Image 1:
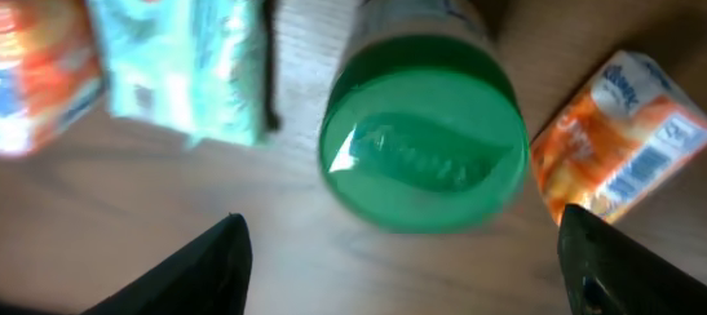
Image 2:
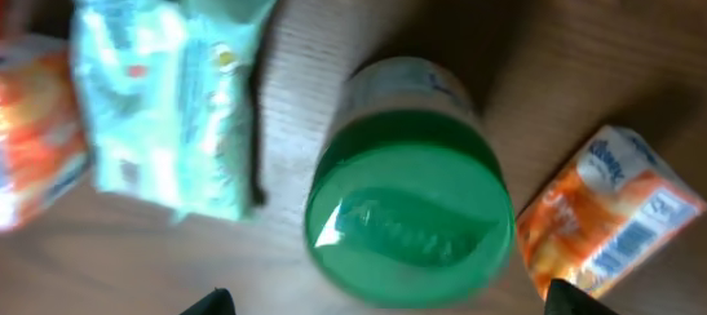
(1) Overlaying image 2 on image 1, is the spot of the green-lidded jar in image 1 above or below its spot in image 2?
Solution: Above.
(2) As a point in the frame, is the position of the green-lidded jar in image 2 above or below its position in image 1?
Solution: Below.
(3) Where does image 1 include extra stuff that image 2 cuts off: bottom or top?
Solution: Bottom.
